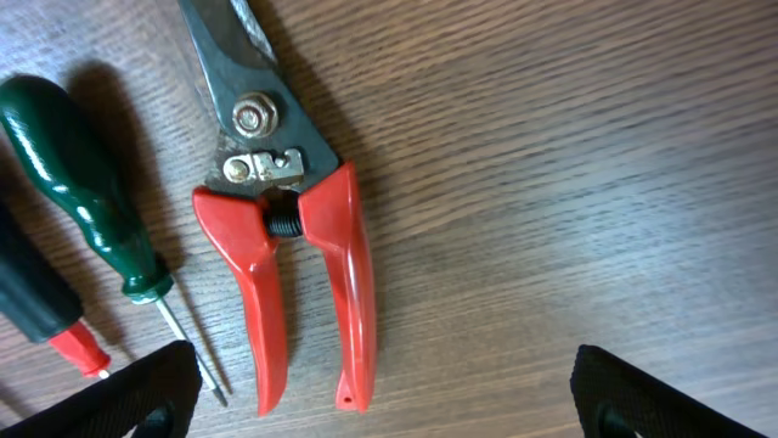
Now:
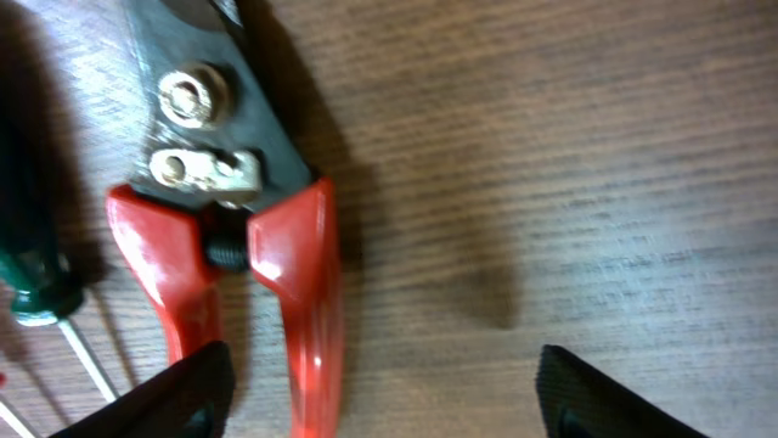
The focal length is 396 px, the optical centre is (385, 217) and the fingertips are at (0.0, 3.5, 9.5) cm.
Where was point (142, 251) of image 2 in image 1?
[222, 232]
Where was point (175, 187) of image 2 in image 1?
[240, 183]
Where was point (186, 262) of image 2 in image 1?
[256, 235]
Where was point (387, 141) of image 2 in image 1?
[387, 129]
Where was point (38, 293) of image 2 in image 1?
[142, 277]
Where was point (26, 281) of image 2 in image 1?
[132, 268]
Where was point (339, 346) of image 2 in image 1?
[371, 288]
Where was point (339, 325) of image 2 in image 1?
[369, 271]
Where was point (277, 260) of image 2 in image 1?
[322, 225]
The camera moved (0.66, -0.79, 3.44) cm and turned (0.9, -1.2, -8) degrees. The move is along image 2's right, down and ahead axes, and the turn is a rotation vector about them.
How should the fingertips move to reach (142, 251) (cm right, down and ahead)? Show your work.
Same point in image 1: (222, 232)
Lens distortion: small
Corrected for the turn = (222, 232) rotated by (-0.9, 1.2, 8) degrees = (231, 216)
Shift in x = 231 - 142 = 89 px
Pixels from centre = 231 - 385 = -154 px
Depth = (focal length * move right - pixels from centre * move ahead) / shift = (396 * 0.66 - (-154) * 3.44) / 89 = (261.36 - (-529.76)) / 89 = 791.12 / 89 = 8.9 cm
Right of the camera = (x - centre x) * depth / focal length = (142 - 385) * 8.9 / 396 = -5.5 cm
Down from the camera = (y - centre y) * depth / focal length = (251 - 217) * 8.9 / 396 = 0.8 cm
Offset = (right, down, depth) - fingertips = (-5.5, 0.8, 8.9) - (0.0, 3.5, 9.5) = (-5.5, -2.7, -0.6) cm
Between the fingers? no
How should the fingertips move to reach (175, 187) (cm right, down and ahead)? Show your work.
Same point in image 1: (240, 183)
Lens distortion: small
Corrected for the turn = (240, 183) rotated by (-0.9, 1.2, 8) degrees = (255, 170)
Shift in x = 255 - 175 = 80 px
Pixels from centre = 255 - 385 = -130 px
Depth = (focal length * move right - pixels from centre * move ahead) / shift = (396 * 0.66 - (-130) * 3.44) / 80 = (261.36 - (-447.2)) / 80 = 708.56 / 80 = 8.9 cm
Right of the camera = (x - centre x) * depth / focal length = (175 - 385) * 8.9 / 396 = -4.7 cm
Down from the camera = (y - centre y) * depth / focal length = (187 - 217) * 8.9 / 396 = -0.7 cm
Offset = (right, down, depth) - fingertips = (-4.7, -0.7, 8.9) - (0.0, 3.5, 9.5) = (-4.7, -4.2, -0.6) cm
Between the fingers? no
